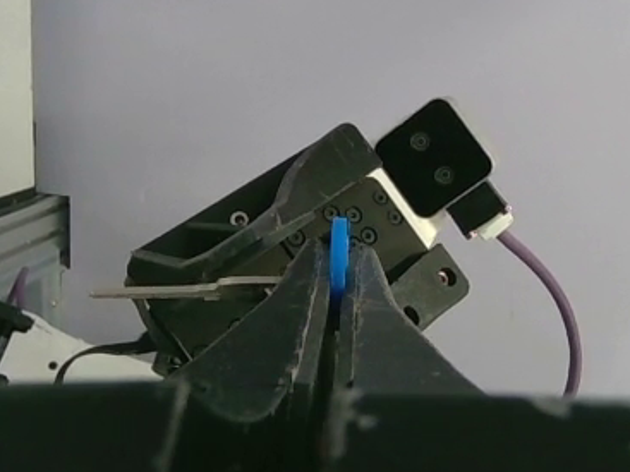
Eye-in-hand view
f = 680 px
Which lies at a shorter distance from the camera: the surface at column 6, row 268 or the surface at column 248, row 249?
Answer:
The surface at column 248, row 249
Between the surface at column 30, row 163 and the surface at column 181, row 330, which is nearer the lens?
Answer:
The surface at column 181, row 330
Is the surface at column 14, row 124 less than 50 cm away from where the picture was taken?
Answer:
No
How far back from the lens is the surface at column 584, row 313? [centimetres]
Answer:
72.3 cm
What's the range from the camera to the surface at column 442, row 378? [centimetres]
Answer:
7.8 cm
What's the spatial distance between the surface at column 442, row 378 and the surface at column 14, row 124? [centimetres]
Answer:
75.3 cm
